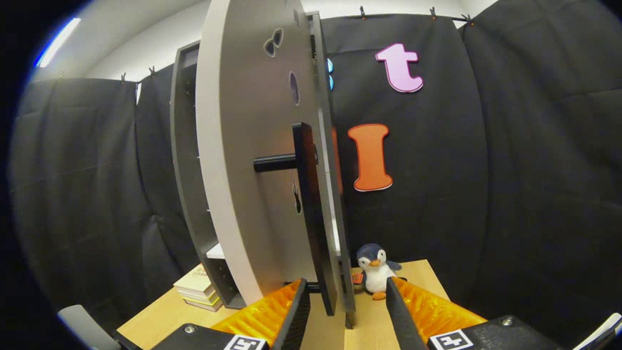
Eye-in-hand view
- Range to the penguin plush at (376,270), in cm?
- About 66.7 cm.
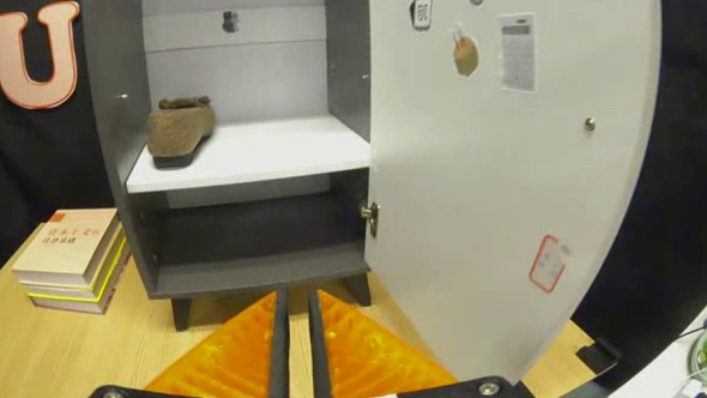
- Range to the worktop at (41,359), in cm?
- About 44.2 cm.
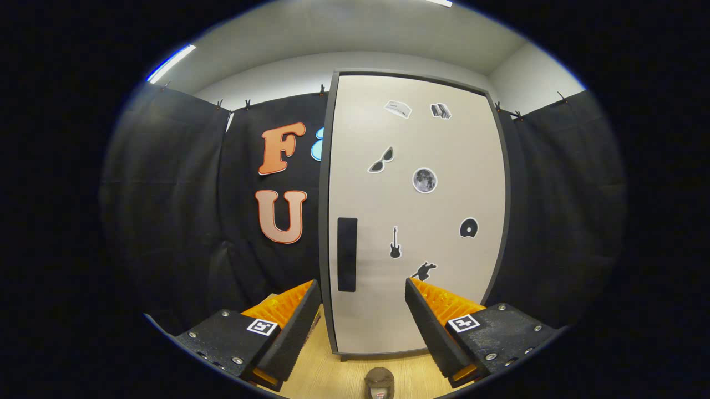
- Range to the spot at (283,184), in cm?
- About 90.0 cm.
